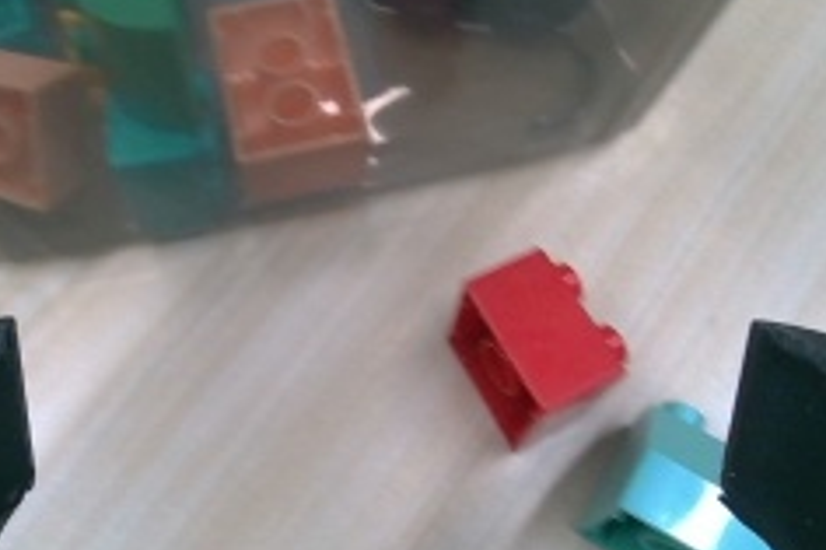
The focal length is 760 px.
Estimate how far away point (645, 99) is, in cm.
18.4
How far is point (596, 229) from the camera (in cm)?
19.6
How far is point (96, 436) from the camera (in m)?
0.18
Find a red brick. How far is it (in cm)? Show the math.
Position in the image: (537, 345)
Edge pixels: (487, 273), (574, 405)
Apparent size = sqrt((574 - 487)**2 + (405 - 273)**2) = 158 px
True size ~ 3.2 cm
Distance from the camera = focal length * true size / apparent size = 760 * 3.2 / 158 = 15.4 cm
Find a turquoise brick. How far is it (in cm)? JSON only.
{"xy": [680, 509], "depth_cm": 13.7}
